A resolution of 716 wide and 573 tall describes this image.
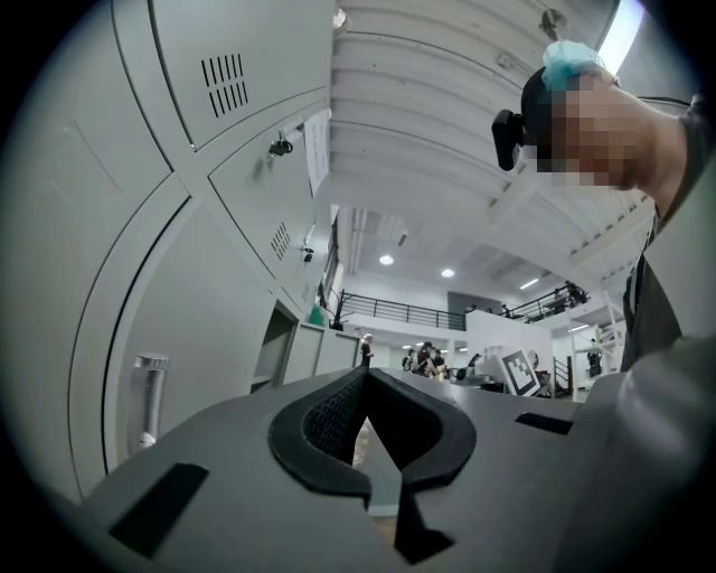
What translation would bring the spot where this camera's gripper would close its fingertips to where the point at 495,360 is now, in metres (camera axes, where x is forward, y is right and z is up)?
(0.048, 0.143, -0.031)

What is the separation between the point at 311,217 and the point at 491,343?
725.0 cm

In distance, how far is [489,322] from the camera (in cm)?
575.0

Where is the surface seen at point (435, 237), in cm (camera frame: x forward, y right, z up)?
(477.6, 215.9, 149.0)

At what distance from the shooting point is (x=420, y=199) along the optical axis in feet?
5.105

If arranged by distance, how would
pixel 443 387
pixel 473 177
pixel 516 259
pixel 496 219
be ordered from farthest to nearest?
pixel 516 259, pixel 496 219, pixel 473 177, pixel 443 387

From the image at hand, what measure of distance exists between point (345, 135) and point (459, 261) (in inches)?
216.93

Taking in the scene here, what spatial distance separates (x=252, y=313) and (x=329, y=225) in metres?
0.582

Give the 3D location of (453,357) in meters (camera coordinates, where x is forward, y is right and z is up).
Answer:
(6.268, 3.715, -2.919)

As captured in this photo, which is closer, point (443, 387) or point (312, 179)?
point (443, 387)

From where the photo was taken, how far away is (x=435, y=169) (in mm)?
1328

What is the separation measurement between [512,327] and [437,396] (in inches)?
285.40

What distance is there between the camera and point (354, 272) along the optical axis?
6.912 meters

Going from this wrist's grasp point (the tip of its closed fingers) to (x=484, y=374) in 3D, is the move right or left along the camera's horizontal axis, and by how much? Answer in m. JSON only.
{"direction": "right", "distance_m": 0.142}

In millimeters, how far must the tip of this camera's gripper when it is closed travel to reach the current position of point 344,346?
554

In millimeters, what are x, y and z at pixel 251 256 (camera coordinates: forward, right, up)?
(243, -182, 49)

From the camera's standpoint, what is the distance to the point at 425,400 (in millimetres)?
68

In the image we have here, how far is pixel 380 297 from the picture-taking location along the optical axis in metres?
6.767

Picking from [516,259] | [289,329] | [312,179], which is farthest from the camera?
[516,259]

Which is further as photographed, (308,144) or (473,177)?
(473,177)

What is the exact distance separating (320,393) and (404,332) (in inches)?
271.43

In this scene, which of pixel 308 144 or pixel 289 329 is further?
pixel 289 329

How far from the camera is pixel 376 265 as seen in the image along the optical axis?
6503 mm

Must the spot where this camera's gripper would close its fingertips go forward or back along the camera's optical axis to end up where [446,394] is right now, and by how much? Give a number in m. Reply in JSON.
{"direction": "back", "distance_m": 0.041}

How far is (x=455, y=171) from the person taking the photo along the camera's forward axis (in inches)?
50.97

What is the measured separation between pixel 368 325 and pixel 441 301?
3332 mm

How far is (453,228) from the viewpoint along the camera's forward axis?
1586 millimetres
